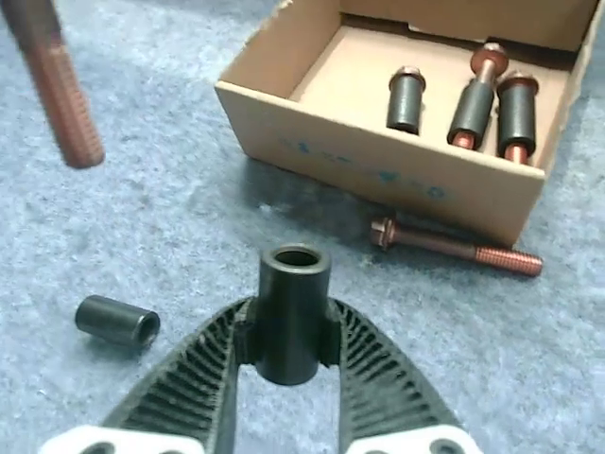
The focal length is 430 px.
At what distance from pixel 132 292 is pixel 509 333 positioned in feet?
0.58

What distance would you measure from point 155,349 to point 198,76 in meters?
0.19

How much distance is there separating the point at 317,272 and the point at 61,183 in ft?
0.74

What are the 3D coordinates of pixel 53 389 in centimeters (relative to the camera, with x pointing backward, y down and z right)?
(-19.5, 7.4, -11.9)

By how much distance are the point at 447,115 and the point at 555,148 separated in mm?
87

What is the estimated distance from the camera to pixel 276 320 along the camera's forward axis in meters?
0.11

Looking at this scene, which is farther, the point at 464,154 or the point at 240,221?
the point at 240,221

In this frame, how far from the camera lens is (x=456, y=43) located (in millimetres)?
269

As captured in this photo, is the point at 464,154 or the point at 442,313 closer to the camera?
the point at 464,154

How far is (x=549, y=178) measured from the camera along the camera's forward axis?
0.21m

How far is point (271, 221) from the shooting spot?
8.81 inches

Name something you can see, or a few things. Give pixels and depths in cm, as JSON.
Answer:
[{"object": "spare sleeve", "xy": [118, 321], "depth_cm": 19.1}, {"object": "black sleeve", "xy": [295, 285], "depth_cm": 10.3}, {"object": "shank", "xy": [61, 95], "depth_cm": 9.1}]

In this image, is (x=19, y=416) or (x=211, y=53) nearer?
(x=19, y=416)

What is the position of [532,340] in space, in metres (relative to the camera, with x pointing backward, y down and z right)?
(-0.173, 0.046, 0.089)

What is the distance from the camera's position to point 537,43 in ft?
0.81

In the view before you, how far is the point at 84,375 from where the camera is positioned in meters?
0.20

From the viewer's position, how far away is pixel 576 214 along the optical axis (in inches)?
7.82

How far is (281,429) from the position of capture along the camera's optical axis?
0.17 metres
